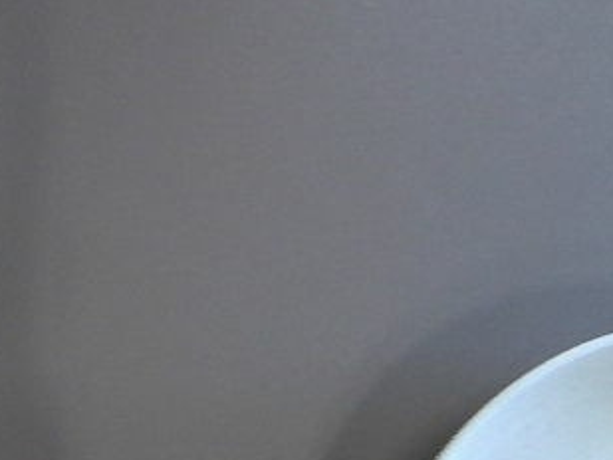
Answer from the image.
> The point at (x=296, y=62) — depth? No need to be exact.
28cm
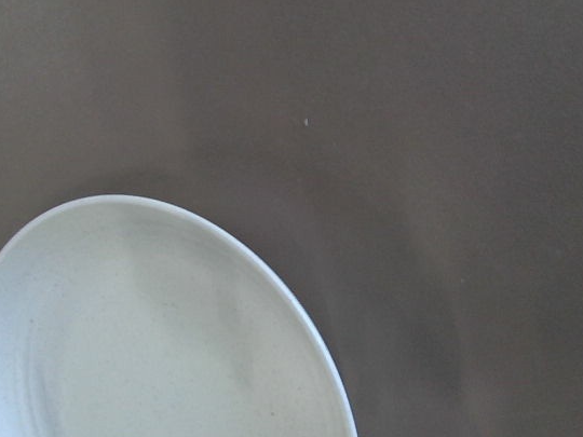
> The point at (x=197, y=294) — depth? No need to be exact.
21cm
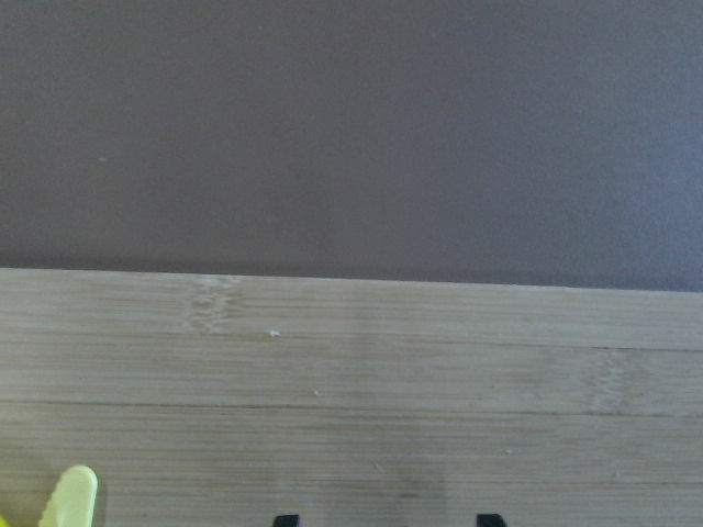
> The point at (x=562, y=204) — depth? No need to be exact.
20cm
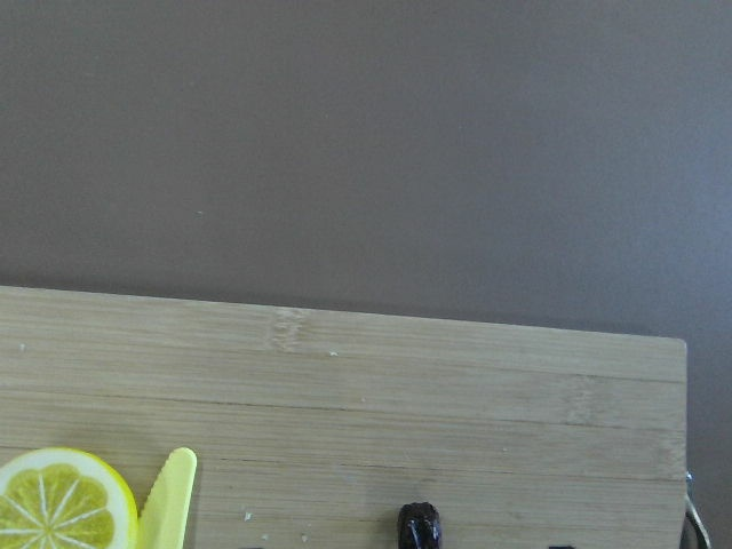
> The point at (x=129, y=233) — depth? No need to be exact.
24cm
